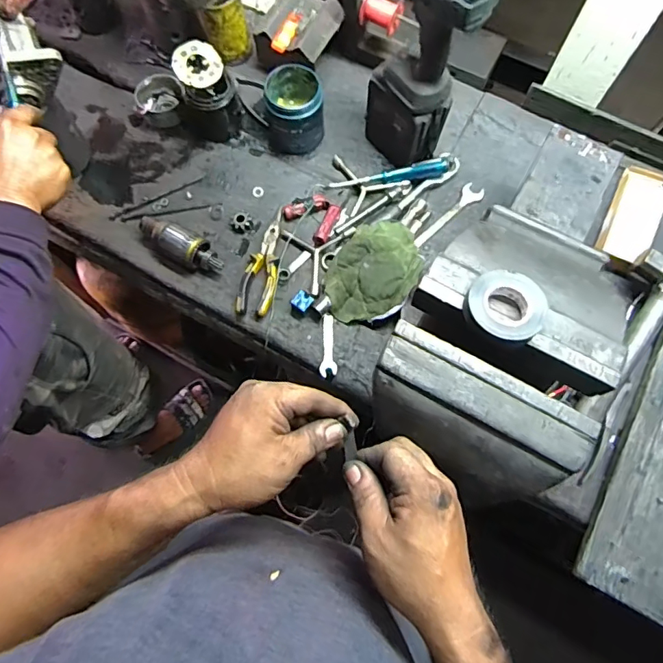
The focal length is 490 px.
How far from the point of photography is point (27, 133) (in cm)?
55.2

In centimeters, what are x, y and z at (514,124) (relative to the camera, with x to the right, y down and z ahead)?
(31.8, -36.0, 85.0)

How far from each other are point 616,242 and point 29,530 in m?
0.803

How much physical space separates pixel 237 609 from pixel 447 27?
2.119 ft

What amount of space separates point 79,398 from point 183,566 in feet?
1.906

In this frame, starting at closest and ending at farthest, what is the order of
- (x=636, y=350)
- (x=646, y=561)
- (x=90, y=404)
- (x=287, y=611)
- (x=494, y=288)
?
(x=287, y=611)
(x=494, y=288)
(x=646, y=561)
(x=636, y=350)
(x=90, y=404)

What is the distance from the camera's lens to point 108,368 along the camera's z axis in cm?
87.0

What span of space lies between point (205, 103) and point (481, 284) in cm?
56.0

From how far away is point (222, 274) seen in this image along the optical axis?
77.2 cm

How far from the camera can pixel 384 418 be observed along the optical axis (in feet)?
1.488

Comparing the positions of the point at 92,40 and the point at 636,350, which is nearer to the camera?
the point at 636,350

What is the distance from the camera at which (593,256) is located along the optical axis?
1.876 ft

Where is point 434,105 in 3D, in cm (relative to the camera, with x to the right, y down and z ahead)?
(14.4, -31.6, 68.6)

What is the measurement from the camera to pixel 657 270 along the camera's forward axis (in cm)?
68.9

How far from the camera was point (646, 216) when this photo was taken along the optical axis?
742 mm

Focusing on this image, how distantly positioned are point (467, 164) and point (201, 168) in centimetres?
45.3

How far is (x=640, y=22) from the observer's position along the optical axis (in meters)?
0.758

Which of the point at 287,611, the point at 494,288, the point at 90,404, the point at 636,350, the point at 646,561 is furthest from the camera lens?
the point at 90,404

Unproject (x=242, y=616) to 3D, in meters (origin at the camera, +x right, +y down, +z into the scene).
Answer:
(-0.058, 0.187, 0.324)

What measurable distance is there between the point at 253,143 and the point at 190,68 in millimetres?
150

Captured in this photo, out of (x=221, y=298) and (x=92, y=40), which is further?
(x=92, y=40)

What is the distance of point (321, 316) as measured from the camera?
2.423ft
